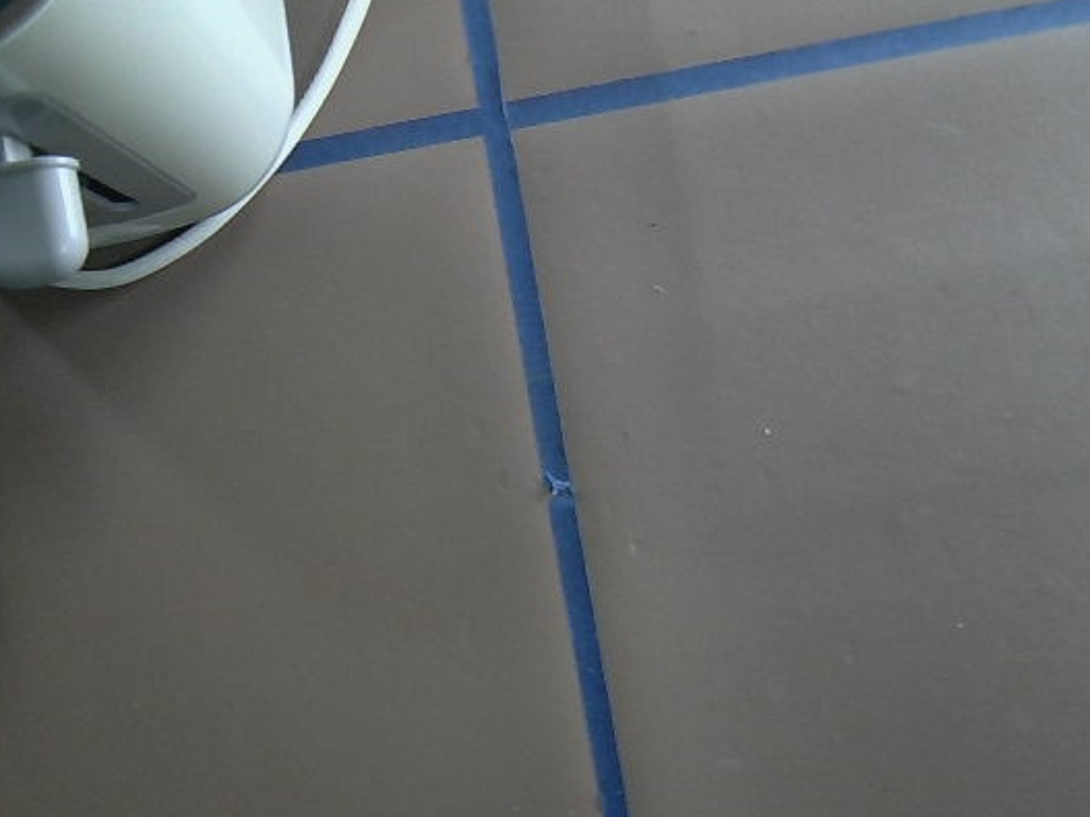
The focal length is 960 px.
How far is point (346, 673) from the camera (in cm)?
35.5
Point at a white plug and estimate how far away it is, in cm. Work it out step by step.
Pixel: (21, 205)
Edge pixels: (11, 137), (33, 287)
Size in pixels = √((33 − 11)² + (287 − 137)²) = 152 px
True size ≈ 3.3 cm
Distance = focal length × true size / size in pixels = 960 × 3.3 / 152 = 20.8 cm
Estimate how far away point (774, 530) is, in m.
0.345
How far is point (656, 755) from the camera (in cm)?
35.2
